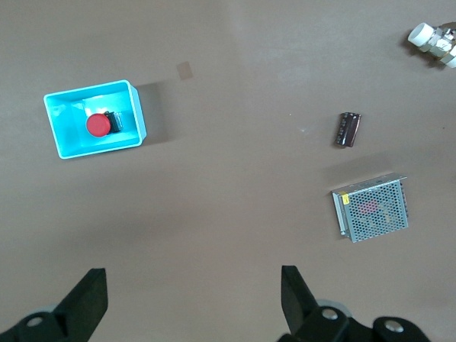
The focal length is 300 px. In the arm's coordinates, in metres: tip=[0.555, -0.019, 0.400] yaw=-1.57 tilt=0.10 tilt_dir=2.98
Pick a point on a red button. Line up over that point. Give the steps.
Red button: at (98, 124)
Where the gripper would land: (212, 155)
Offset right in the picture ≈ -0.181 m
Offset up in the picture ≈ 0.065 m
Picture right, in the arm's axes = (cos(yaw), sin(yaw)) = (cos(-1.57), sin(-1.57)) = (0.001, -1.000)
Picture up, in the arm's axes = (-sin(yaw), cos(yaw)) = (1.000, 0.001)
Move = offset right · picture right + offset up · picture up = -0.181 · (0.001, -1.000) + 0.065 · (1.000, 0.001) = (0.065, 0.181) m
New position = tip + move = (0.555, -0.019) + (0.065, 0.181) = (0.620, 0.162) m
Distance to move = √(0.065² + 0.181²) = 0.192 m
Lined up to begin with (within 0.02 m)? 0.192 ≥ 0.02, so no
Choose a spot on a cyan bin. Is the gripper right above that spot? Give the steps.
Cyan bin: at (61, 139)
Where the gripper would land: (212, 155)
Offset right in the picture ≈ -0.256 m
Offset up in the picture ≈ 0.041 m
Picture right, in the arm's axes = (cos(yaw), sin(yaw)) = (cos(-1.57), sin(-1.57)) = (0.001, -1.000)
Picture up, in the arm's axes = (-sin(yaw), cos(yaw)) = (1.000, 0.001)
Move = offset right · picture right + offset up · picture up = -0.256 · (0.001, -1.000) + 0.041 · (1.000, 0.001) = (0.041, 0.256) m
New position = tip + move = (0.555, -0.019) + (0.041, 0.256) = (0.596, 0.237) m
Distance to move = √(0.041² + 0.256²) = 0.259 m
Lined up (within 0.02 m)? 0.259 ≥ 0.02, so no
